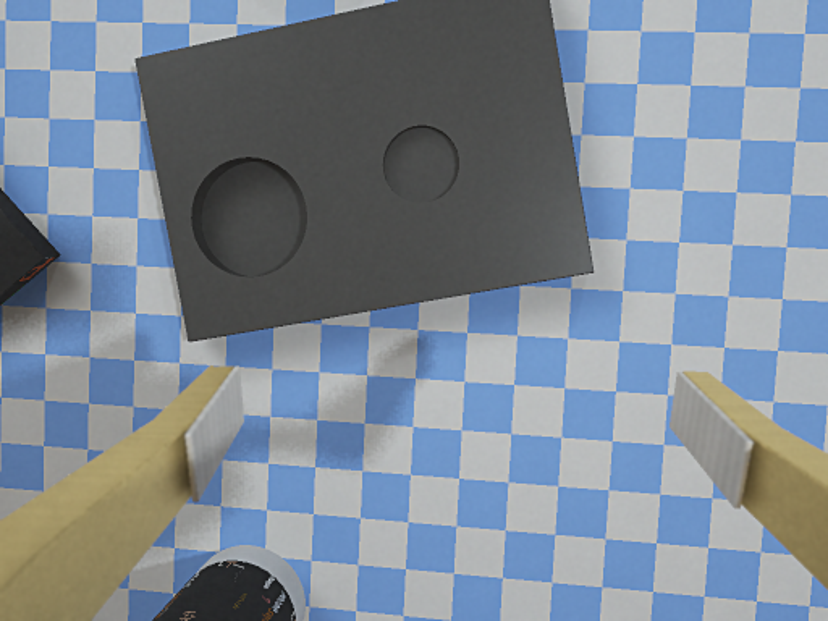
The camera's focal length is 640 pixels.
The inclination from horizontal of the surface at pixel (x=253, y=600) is 90 degrees.
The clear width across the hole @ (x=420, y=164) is 0.03 meters.
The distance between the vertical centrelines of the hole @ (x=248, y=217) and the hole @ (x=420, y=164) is 0.07 meters.
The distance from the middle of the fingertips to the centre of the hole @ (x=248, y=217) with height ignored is 0.10 meters.
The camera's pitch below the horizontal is 84 degrees.
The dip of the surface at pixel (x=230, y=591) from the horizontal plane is 90 degrees.
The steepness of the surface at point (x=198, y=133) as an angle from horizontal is 0 degrees.
